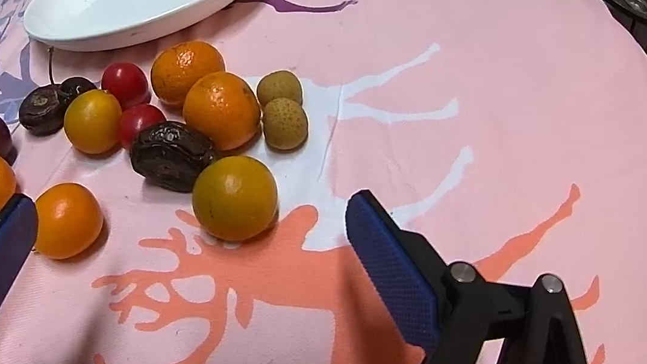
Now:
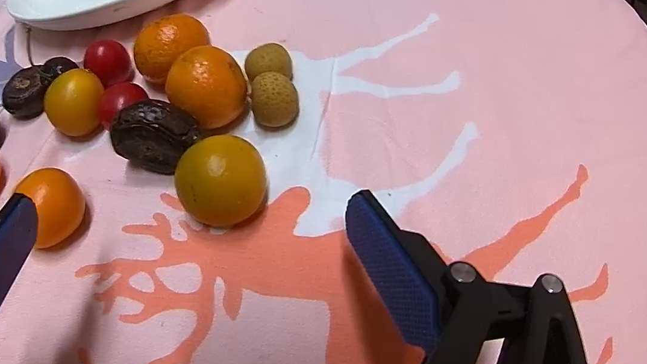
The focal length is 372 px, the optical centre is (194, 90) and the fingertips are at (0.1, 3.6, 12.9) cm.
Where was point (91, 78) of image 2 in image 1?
[110, 99]
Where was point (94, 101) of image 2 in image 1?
[113, 121]
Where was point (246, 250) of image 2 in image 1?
[257, 263]
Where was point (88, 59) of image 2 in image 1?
[106, 80]
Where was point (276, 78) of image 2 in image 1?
[288, 103]
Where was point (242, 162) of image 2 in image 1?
[256, 181]
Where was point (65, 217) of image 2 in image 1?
[84, 230]
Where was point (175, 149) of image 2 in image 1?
[192, 168]
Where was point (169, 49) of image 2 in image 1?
[187, 74]
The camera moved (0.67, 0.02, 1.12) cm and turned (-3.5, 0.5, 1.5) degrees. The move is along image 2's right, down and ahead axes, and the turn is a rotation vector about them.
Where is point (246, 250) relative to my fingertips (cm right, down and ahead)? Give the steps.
In image 1: (257, 263)
Lens distortion: too large to triangulate
Estimated depth ≈ 13.9 cm
Right of the camera ≈ 2.1 cm
Down from the camera ≈ 6.5 cm
From the fingertips = (right, down, depth) - fingertips = (2.1, 6.5, 13.9) - (0.1, 3.6, 12.9) = (2.0, 2.9, 1.0) cm
Would the fingertips close on that exact spot? no
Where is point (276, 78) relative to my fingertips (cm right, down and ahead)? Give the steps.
In image 1: (288, 103)
Lens distortion: small
Corrected for the turn = (288, 103) rotated by (3.5, -0.5, -1.5) degrees = (285, 78)
Parallax in x = 285 - 276 = 9 px, too small to triangulate
Estimated depth ≈ 17.1 cm
Right of the camera = (x - centre x) × depth / focal length = (276 - 194) × 17.1 / 372 = 3.8 cm
Down from the camera = (y - centre y) × depth / focal length = (78 - 90) × 17.1 / 372 = -0.6 cm
From the fingertips = (right, down, depth) - fingertips = (3.8, -0.6, 17.1) - (0.1, 3.6, 12.9) = (3.7, -4.2, 4.2) cm
Would the fingertips close on that exact spot? no
